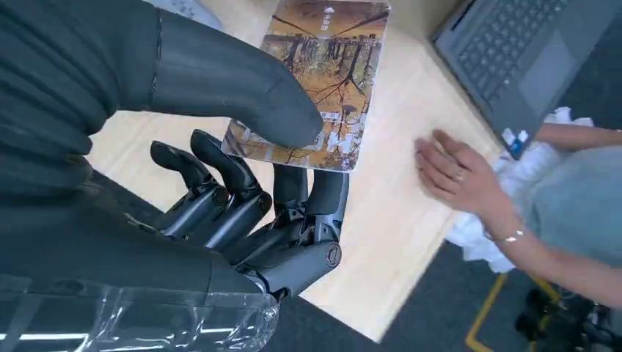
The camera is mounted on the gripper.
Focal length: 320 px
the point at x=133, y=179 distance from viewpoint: 0.299 metres
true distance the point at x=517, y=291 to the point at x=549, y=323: 0.354 metres
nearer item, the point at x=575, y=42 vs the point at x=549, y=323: the point at x=575, y=42
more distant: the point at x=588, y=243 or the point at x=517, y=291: the point at x=517, y=291
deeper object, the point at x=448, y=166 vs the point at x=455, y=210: the point at x=455, y=210
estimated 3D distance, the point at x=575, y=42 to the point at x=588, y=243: 0.406 metres
